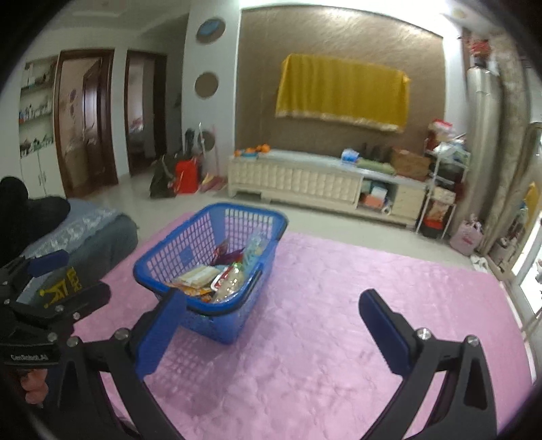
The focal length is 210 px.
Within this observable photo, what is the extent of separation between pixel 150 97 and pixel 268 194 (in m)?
2.92

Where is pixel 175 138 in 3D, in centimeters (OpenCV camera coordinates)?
(-153.7, -146.6, 283.8)

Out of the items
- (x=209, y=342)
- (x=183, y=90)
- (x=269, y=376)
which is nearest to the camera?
(x=269, y=376)

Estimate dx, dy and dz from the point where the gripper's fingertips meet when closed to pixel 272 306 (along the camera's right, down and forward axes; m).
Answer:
(0.000, 0.101, 0.227)

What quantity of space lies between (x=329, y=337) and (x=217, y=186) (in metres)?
1.96

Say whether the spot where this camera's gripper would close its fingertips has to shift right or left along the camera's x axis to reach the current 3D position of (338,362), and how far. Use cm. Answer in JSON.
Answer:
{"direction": "right", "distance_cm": 10.2}

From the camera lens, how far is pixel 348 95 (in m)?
1.36

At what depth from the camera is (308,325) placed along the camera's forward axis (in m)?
0.32

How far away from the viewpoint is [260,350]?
27.8 cm

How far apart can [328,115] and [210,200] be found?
4.135ft

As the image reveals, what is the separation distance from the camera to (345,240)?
1.32 metres

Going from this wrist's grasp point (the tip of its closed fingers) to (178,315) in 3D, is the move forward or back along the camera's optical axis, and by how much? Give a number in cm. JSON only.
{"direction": "back", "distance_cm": 3.5}

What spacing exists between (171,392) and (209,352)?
0.301 ft

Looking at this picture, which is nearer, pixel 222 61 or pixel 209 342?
pixel 209 342

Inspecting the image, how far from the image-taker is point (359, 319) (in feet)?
1.08

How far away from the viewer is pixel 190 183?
1.84m

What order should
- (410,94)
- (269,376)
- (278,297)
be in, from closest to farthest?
(269,376) < (278,297) < (410,94)

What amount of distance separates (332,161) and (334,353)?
152.2 cm

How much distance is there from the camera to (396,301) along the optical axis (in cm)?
36.2

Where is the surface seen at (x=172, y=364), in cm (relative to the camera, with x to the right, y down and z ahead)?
(-14.9, 20.0, 23.5)

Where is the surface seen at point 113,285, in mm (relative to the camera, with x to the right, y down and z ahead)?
(-348, 122, 346)

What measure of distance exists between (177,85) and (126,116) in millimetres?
976

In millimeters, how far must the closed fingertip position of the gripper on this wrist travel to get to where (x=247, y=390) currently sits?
205

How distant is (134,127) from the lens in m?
3.13

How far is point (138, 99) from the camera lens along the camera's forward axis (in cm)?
274.3

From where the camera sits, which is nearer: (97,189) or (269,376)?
(269,376)
